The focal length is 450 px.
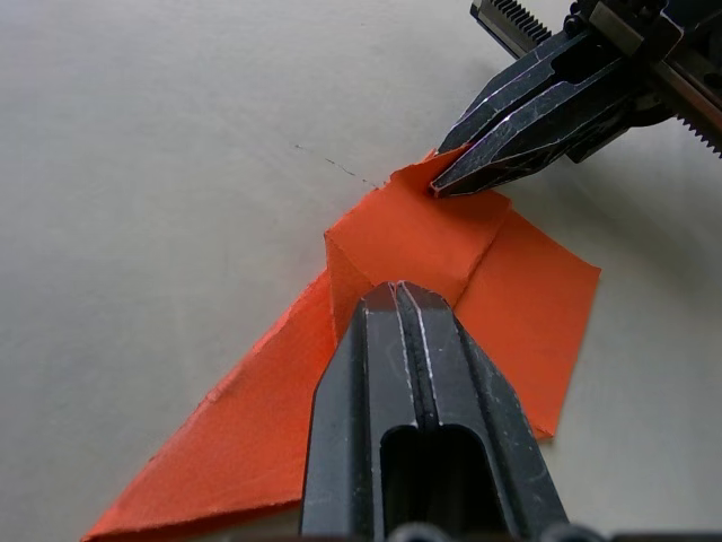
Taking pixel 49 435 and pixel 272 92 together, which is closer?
pixel 49 435

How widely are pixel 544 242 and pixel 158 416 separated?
0.392ft

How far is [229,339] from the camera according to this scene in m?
0.090

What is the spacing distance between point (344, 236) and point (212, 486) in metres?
0.064

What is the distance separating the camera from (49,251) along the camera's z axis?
88mm

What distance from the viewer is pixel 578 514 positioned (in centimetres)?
9.6

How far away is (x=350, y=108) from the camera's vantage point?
0.141 meters

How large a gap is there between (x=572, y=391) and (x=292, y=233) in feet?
0.269

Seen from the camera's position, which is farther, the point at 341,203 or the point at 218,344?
the point at 341,203

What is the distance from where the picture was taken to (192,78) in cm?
12.6

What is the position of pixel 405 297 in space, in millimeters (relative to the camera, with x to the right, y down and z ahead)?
(9, 6, 80)

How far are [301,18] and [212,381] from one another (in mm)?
133

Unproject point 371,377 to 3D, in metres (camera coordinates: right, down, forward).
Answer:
(0.002, 0.016, 0.062)

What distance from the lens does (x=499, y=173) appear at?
0.136m

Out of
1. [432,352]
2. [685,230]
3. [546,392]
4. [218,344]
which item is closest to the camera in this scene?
[432,352]

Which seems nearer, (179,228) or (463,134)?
(179,228)

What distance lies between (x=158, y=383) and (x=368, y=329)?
4.2 centimetres

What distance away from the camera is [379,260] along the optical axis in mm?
114

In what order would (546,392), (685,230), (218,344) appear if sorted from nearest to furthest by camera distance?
(218,344)
(546,392)
(685,230)

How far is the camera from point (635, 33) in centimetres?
12.0

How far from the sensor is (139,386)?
81 millimetres

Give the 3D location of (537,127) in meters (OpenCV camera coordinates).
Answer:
(0.054, -0.041, 0.131)
